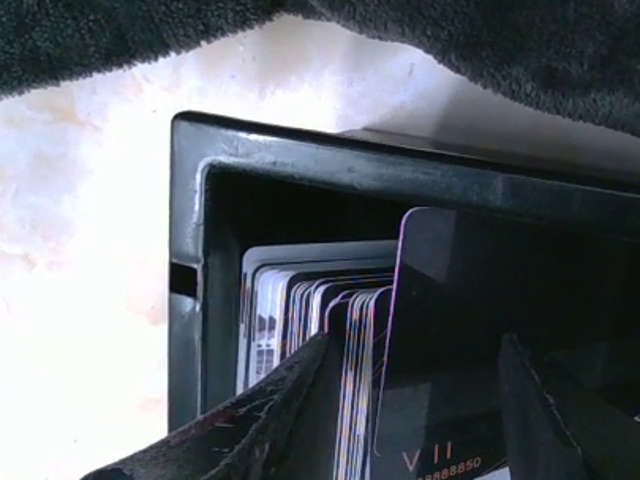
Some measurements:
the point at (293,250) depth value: 15.5 centimeters.
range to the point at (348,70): 20.7 centimeters.
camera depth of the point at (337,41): 20.6 centimeters.
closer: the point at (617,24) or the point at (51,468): The point at (617,24).
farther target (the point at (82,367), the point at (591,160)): The point at (82,367).
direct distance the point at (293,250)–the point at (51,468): 20.3 centimeters.
